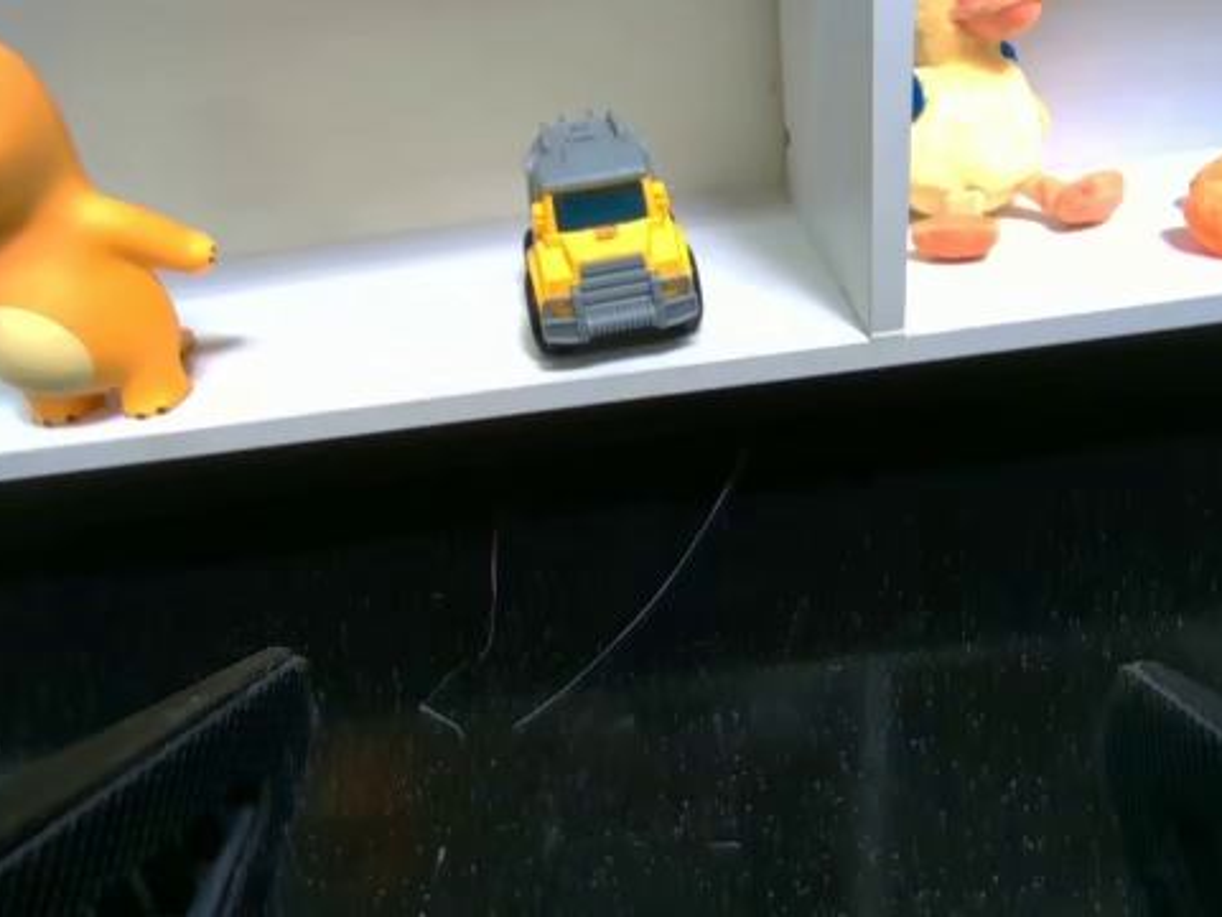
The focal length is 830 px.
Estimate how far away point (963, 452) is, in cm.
40.3
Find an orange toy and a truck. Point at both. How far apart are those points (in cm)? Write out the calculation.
Orange toy: at (54, 250), depth ≈ 28.3 cm
Truck: at (614, 284), depth ≈ 28.4 cm
Offset in the image plane ≈ 19.4 cm
Depth offset = 28.4 - 28.3 = 0.1 cm
Distance = sqrt(offset in the image plane^2 + depth offset^2) = sqrt(19.4^2 + 0.1^2) = 19.4 cm
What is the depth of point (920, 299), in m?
0.319
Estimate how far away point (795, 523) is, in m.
0.373
